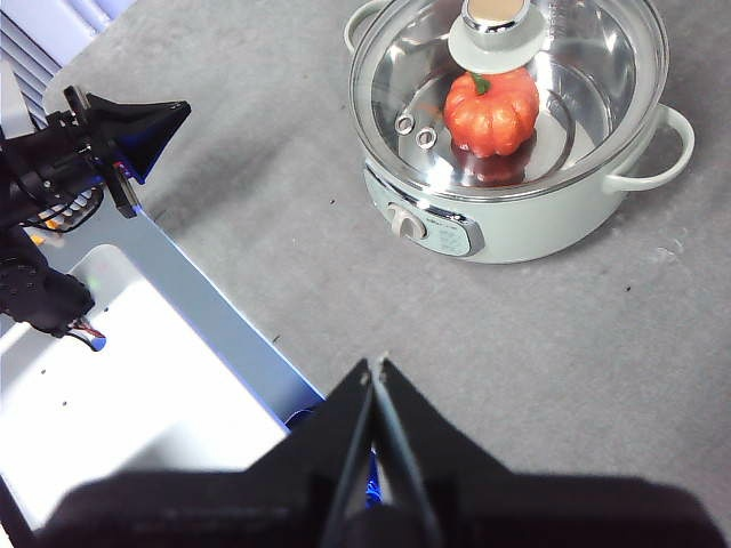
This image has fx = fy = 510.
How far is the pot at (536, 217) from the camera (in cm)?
37.1
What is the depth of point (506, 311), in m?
0.470
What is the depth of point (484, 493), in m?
0.055
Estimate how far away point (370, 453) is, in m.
0.118
